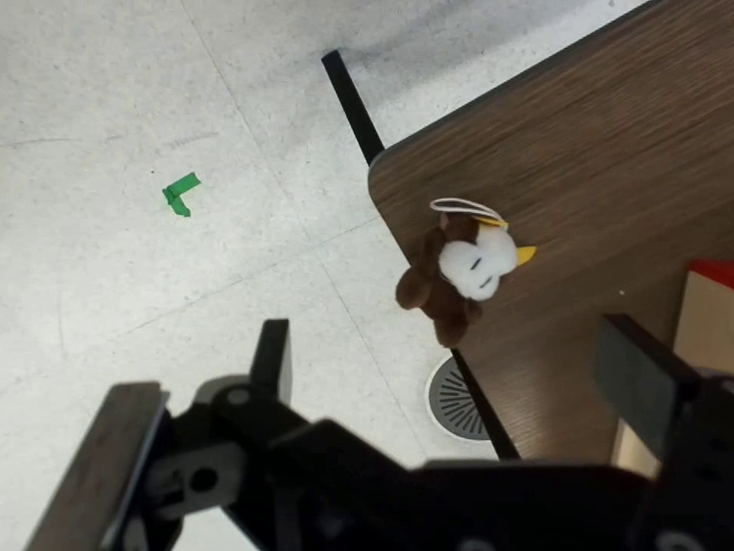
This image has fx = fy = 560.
Q: Depth of the plush toy at [479, 263] from the viewer? Report lengths in inches. Just the number.
A: 10.8
Q: Where along the depth axis is the desk at [588, 177], counting from the camera? Report lengths in inches. Just the number.
A: 11.4
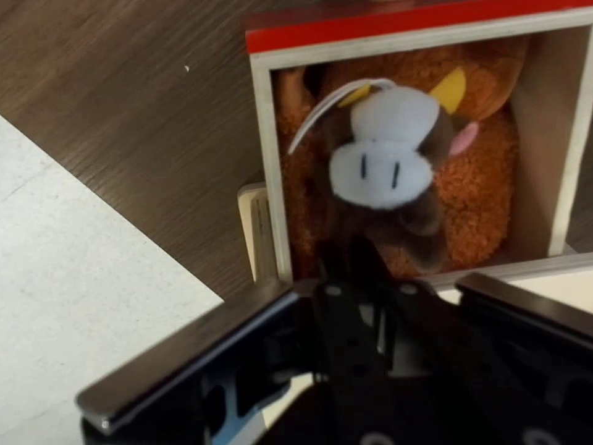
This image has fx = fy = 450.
Q: Depth of the spot at pixel [530, 200] from the viewer? Report lengths in inches. Just the number.
A: 7.6
Q: Where along the depth axis is the spot at pixel [344, 203], counting from the camera? Report lengths in inches. Just the number.
A: 6.6
